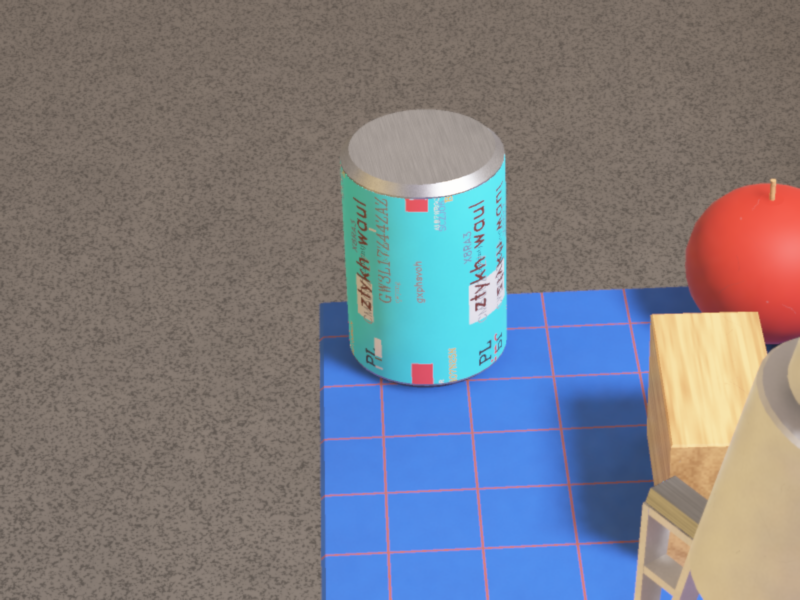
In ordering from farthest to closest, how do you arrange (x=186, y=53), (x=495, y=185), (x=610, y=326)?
1. (x=186, y=53)
2. (x=610, y=326)
3. (x=495, y=185)

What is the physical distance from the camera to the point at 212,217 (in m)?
2.92

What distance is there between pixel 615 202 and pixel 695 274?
1822mm

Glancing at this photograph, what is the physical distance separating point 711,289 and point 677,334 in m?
0.08

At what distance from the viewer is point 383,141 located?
1079mm

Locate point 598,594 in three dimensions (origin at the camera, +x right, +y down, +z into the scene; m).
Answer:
(0.082, 0.121, 0.988)

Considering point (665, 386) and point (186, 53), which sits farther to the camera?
point (186, 53)

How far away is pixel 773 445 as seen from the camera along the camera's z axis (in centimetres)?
58.8

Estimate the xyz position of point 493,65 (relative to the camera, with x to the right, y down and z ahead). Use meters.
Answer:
(0.125, -0.314, 3.216)

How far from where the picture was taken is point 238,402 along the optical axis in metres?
2.61

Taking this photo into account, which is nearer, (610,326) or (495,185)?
(495,185)

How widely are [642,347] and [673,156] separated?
1901mm

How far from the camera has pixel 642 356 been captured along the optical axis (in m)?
1.12

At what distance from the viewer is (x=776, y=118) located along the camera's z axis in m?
3.08

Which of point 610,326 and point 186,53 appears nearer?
point 610,326

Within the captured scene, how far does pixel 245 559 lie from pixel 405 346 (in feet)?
4.37

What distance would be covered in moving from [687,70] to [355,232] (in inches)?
85.30

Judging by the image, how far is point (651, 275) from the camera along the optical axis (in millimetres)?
2789

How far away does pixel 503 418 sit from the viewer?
42.84 inches

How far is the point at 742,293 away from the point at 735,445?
488 millimetres

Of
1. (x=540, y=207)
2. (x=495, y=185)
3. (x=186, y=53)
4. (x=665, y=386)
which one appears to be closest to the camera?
(x=665, y=386)

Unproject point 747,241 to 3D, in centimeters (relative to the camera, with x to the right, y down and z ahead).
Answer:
(15.7, -2.7, 108.8)

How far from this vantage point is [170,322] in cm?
274.2
